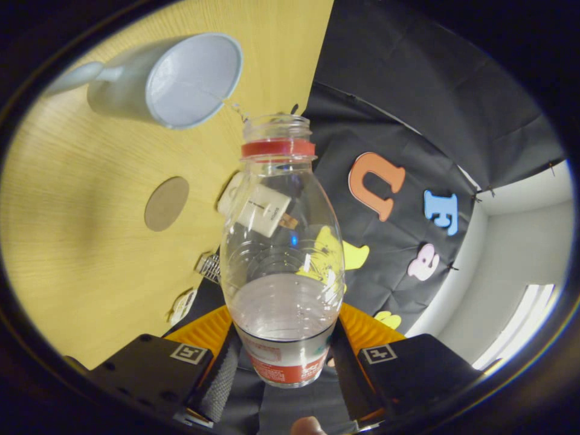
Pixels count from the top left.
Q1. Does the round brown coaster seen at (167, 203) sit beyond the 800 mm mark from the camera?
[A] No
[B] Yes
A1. [A] No

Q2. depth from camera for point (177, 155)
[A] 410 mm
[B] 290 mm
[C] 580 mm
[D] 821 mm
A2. [B] 290 mm

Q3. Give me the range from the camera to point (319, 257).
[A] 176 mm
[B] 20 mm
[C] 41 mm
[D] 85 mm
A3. [D] 85 mm

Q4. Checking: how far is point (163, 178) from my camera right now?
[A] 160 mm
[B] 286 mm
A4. [B] 286 mm

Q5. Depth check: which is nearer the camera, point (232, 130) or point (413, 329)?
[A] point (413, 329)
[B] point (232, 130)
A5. [B] point (232, 130)

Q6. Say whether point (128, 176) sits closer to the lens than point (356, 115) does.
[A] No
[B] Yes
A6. [B] Yes

